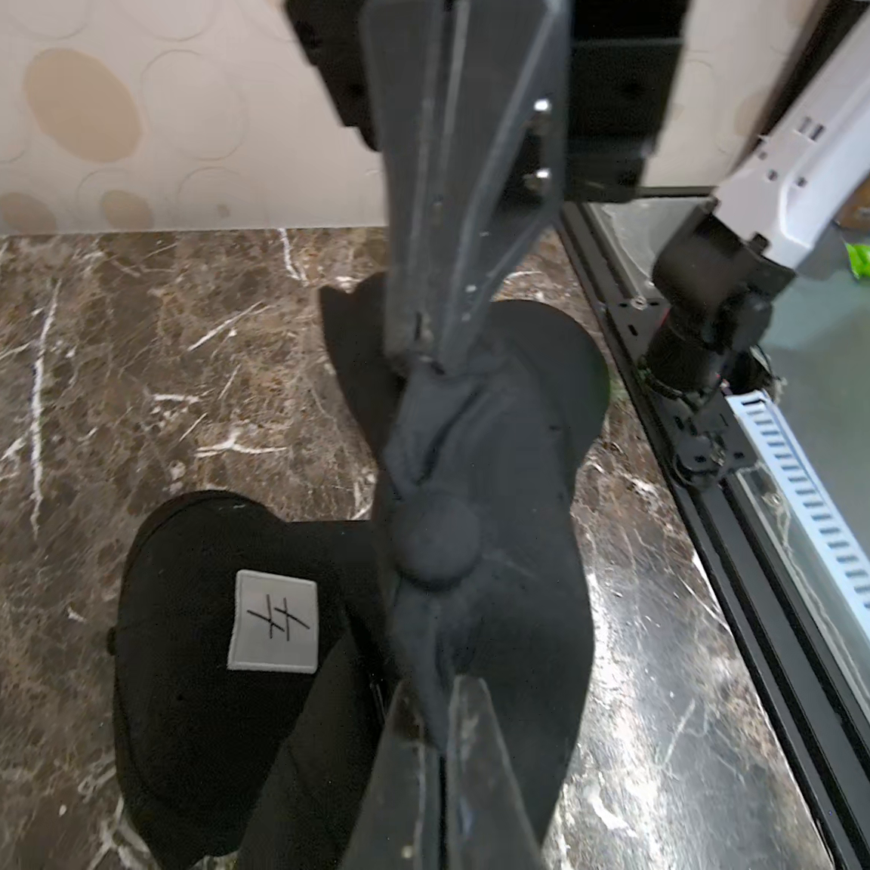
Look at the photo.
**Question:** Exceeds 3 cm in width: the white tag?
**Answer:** Yes.

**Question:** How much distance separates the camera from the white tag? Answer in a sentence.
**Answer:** The estimated depth of the white tag from the camera is 27.6 cm.

